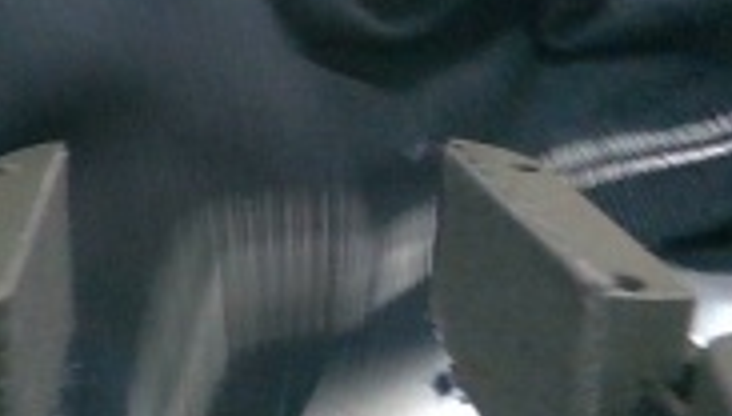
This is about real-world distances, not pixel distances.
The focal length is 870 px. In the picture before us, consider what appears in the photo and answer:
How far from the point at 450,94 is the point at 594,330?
0.339 ft

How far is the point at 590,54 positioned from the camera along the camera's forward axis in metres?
0.197

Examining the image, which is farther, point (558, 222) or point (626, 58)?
point (626, 58)

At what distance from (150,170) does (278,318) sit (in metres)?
0.036

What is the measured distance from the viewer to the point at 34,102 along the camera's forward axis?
0.147 m

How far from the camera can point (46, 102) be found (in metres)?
0.147

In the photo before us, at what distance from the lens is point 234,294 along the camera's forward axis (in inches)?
6.23

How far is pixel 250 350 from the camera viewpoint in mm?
161

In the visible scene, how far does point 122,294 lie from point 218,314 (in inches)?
0.71

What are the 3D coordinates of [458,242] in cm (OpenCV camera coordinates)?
(1.0, 0.4, 10.6)

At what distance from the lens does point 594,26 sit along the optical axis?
0.195 metres

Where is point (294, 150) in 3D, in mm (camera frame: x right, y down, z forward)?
(-14, -11, 163)

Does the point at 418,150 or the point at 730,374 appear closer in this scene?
the point at 730,374

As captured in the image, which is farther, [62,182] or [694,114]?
[694,114]

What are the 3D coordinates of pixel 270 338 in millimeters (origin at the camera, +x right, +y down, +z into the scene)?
(-18, 24, 162)

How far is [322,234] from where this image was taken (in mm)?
162

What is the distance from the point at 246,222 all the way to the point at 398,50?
46mm

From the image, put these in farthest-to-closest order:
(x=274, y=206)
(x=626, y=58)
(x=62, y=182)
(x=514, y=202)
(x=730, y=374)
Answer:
(x=626, y=58)
(x=274, y=206)
(x=62, y=182)
(x=514, y=202)
(x=730, y=374)

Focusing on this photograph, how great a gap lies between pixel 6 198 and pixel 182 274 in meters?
0.065

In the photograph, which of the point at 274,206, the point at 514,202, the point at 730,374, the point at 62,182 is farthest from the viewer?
the point at 274,206

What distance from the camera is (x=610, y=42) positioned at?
19.6 cm

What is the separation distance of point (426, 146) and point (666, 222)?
0.046 metres

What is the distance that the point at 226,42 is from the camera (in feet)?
0.528
